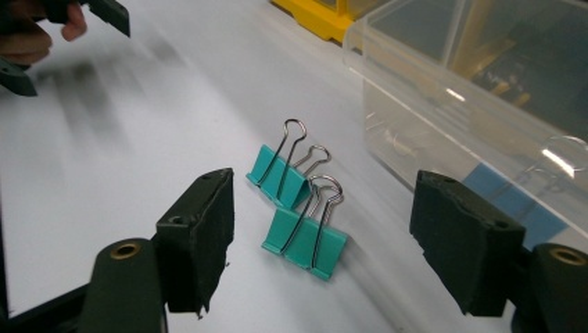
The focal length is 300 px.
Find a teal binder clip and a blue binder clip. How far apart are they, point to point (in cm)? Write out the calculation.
Teal binder clip: at (301, 239), depth ≈ 16.7 cm
Blue binder clip: at (276, 176), depth ≈ 19.4 cm
Gap in the image plane ≈ 3.7 cm
Depth gap = 19.4 − 16.7 = 2.7 cm
Distance = √(gap in the image plane² + depth gap²) = √(3.7² + 2.7²) = 4.6 cm
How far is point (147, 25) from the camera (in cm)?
37.0
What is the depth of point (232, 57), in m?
0.31
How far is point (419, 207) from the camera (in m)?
0.10
